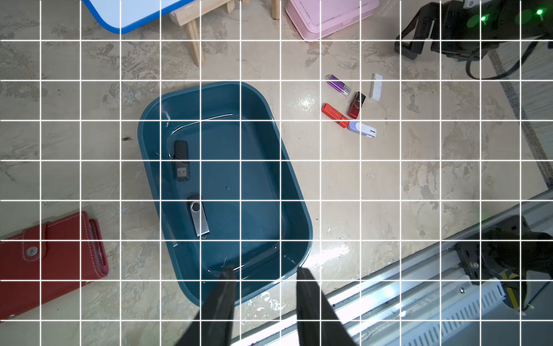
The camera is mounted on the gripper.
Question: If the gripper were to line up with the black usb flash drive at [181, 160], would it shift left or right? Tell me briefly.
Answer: Looks like left.

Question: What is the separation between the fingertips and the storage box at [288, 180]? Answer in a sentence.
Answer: I'd put it at 6.9 inches.

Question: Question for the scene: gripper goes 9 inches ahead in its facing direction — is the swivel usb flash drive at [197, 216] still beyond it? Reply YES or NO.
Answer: NO.

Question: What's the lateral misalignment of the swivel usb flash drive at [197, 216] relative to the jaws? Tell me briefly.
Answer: 3.8 inches left.

